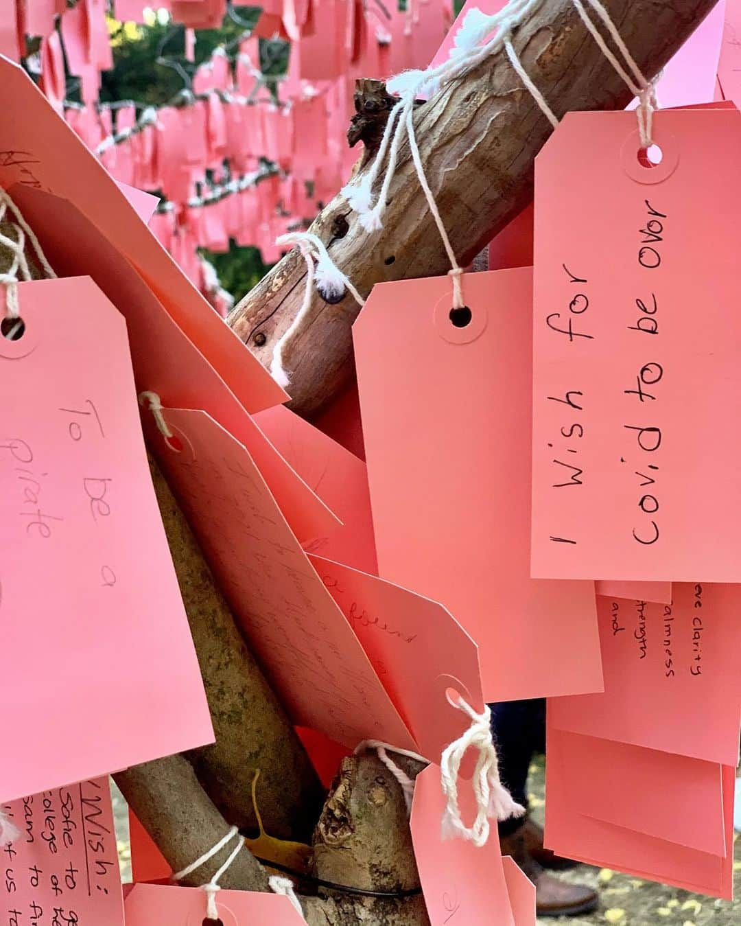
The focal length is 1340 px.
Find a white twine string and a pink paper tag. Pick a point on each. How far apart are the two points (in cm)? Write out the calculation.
White twine string: at (324, 287), depth ≈ 40.0 cm
Pink paper tag: at (467, 476), depth ≈ 38.0 cm
Gap across the image ≈ 7.0 cm
Depth gap = 40.0 - 38.0 = 2.0 cm
Distance = sqrt(gap across the image^2 + depth gap^2) = sqrt(7.0^2 + 2.0^2) = 7.3 cm
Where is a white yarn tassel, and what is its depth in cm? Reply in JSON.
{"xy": [479, 782], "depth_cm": 36.0}
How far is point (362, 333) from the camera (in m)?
0.38
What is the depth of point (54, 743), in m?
0.32
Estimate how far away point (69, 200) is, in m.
0.33
